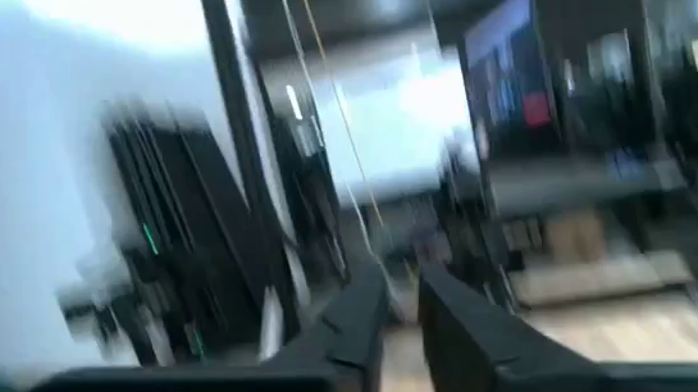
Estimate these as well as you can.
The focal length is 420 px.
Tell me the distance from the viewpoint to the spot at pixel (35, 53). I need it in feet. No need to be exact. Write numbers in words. eight feet
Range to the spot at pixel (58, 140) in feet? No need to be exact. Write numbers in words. eight feet
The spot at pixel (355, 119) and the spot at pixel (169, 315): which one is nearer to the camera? the spot at pixel (169, 315)
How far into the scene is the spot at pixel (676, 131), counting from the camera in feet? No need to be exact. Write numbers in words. seven feet
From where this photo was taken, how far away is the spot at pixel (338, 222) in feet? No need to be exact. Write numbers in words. twelve feet
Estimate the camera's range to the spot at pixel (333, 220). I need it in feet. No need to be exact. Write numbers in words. twelve feet
